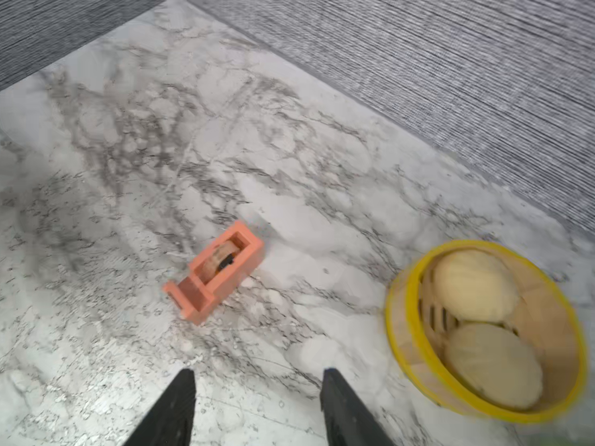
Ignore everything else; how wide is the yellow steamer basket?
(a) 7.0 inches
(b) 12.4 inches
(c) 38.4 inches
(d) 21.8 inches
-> (a)
